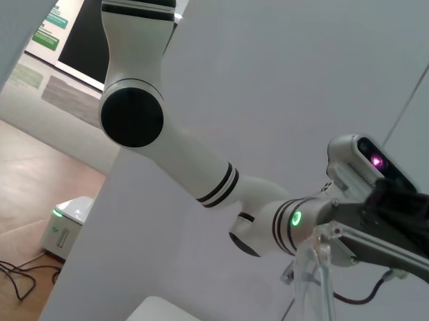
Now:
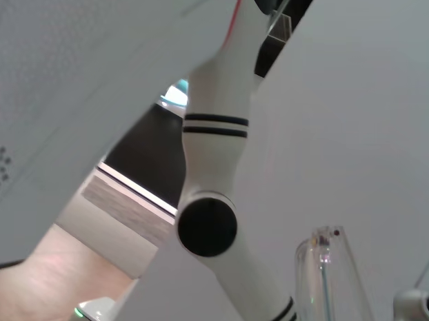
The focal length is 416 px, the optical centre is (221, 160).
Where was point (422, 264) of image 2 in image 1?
[378, 138]
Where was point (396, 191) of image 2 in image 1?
[355, 68]
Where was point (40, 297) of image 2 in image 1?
[17, 202]
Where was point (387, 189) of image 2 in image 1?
[346, 67]
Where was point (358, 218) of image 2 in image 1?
[317, 99]
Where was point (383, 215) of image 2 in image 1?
[341, 94]
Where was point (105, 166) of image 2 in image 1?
[61, 65]
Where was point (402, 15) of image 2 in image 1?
out of view
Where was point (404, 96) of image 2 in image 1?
out of view
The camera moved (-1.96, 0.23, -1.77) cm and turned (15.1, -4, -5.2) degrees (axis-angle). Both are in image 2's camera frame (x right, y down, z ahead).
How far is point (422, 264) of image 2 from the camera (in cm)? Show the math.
Same point in image 1: (378, 138)
Lens distortion: small
With the camera's turn undone = (378, 138) rotated by (-15.1, 4, 5.2) degrees = (413, 267)
Disparity in x = 413 − 422 = -9 px, too small to triangulate
Depth ≈ 67.1 cm
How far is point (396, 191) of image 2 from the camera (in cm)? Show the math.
Same point in image 1: (355, 68)
Lens distortion: small
With the camera's turn undone = (355, 68) rotated by (-15.1, 4, 5.2) degrees = (388, 192)
Disparity in x = 388 − 396 = -8 px, too small to triangulate
Depth ≈ 69.7 cm
